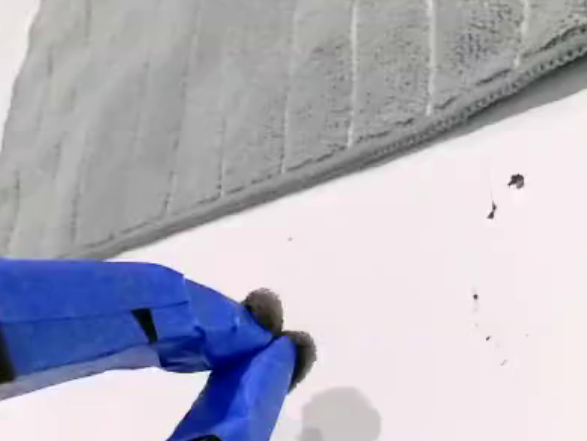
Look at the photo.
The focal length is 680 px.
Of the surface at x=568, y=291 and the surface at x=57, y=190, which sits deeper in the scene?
The surface at x=57, y=190.

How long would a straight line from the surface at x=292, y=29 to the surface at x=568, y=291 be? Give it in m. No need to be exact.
0.13 m.

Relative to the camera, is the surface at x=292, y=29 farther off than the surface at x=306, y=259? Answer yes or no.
Yes.

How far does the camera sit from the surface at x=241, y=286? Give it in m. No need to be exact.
0.20 m.

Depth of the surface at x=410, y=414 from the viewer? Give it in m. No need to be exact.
0.15 m.

